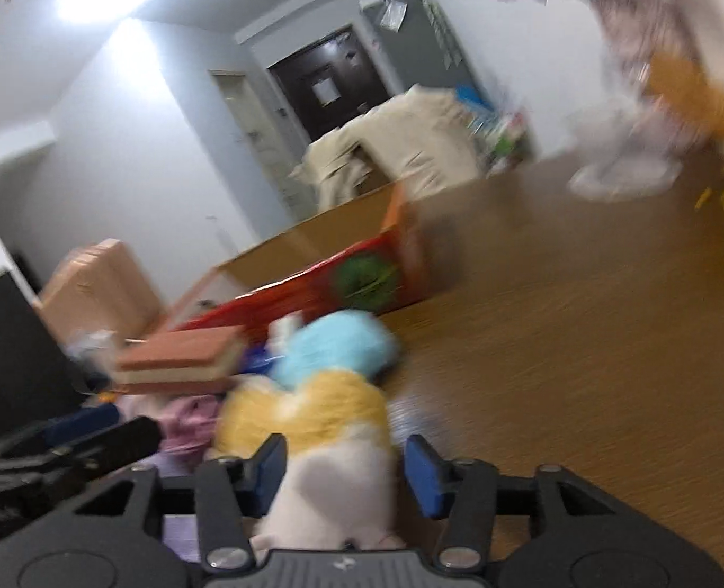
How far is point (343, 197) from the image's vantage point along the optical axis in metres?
1.184

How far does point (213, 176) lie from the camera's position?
2.736m

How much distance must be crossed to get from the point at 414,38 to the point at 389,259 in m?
2.874

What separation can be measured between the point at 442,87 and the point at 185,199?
2137mm

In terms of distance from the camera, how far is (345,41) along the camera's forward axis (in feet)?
12.990

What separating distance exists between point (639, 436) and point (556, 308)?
0.122 meters

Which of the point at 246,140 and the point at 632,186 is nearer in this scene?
the point at 632,186

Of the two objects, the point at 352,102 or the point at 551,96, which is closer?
the point at 551,96

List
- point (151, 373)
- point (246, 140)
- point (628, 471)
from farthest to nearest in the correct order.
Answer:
1. point (246, 140)
2. point (151, 373)
3. point (628, 471)

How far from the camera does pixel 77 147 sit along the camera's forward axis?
2679 mm

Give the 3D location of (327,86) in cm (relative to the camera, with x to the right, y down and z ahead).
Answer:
(-38.3, -253.1, 426.9)

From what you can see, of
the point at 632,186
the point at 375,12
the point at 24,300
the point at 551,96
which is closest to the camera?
the point at 632,186

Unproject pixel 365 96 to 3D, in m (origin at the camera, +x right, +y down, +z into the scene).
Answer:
(0.056, -2.376, 4.279)

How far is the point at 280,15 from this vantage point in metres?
3.640

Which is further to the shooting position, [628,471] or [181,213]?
[181,213]

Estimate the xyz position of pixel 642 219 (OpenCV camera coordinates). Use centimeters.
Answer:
(25.8, -7.9, 29.2)

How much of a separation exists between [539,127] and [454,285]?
156.8 centimetres

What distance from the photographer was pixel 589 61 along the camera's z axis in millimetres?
712

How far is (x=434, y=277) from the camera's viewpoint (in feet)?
1.234

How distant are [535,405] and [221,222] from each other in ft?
9.940

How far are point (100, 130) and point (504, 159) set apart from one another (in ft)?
10.114

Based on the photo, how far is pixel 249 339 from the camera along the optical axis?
0.388 meters

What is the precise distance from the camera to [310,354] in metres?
0.279
